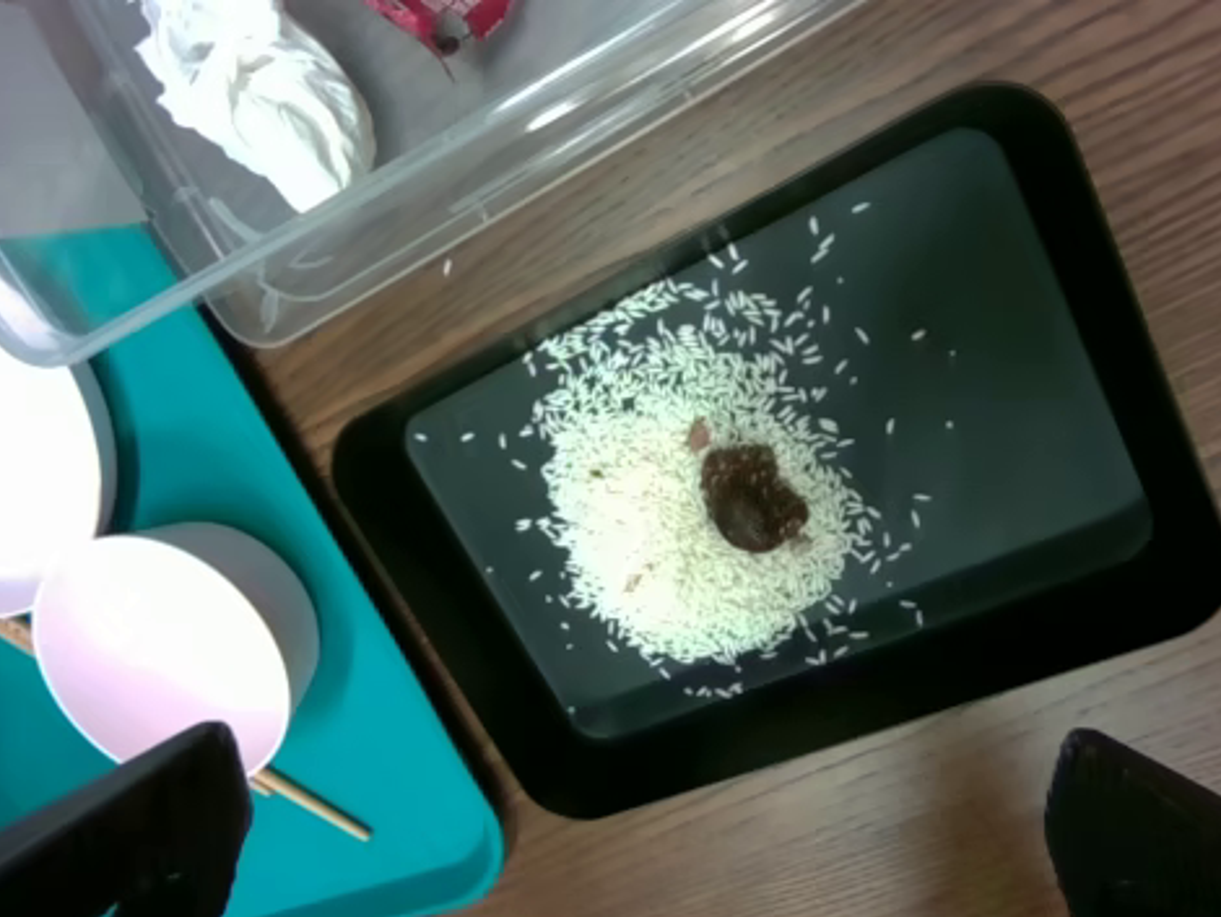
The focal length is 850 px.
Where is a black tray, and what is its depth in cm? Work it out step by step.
Location: (1069, 567)
Edge pixels: (417, 615), (1144, 334)
Size in pixels = sqrt((1144 - 417)**2 + (615 - 334)**2) = 779 px
True size ~ 28.4 cm
Distance = focal length * true size / size in pixels = 850 * 28.4 / 779 = 31.0 cm
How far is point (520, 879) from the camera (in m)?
0.416
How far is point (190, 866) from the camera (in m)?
0.085
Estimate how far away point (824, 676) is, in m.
0.342
